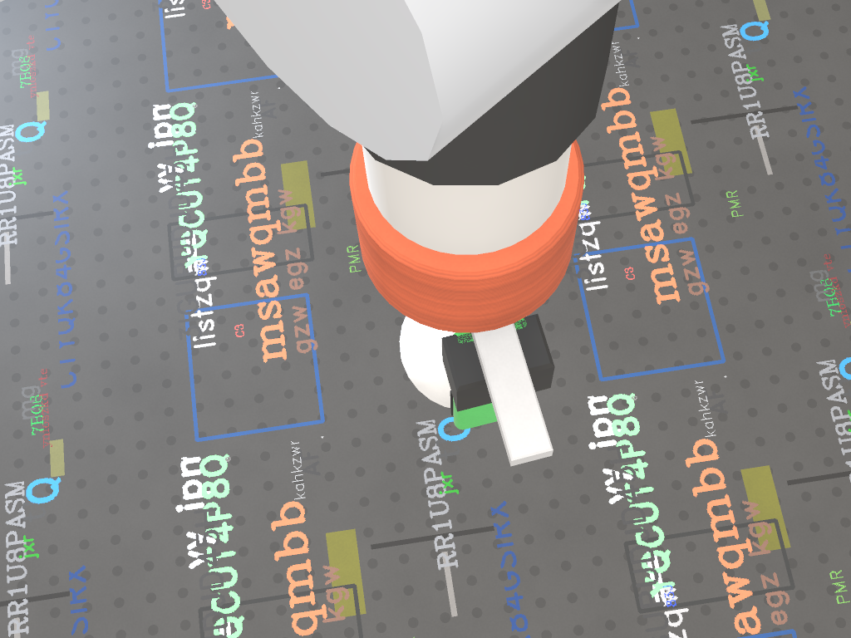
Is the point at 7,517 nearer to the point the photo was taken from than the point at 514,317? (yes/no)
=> no
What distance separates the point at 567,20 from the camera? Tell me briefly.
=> Approximately 7.2 in.
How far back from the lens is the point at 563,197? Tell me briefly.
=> 11.7 in from the camera.
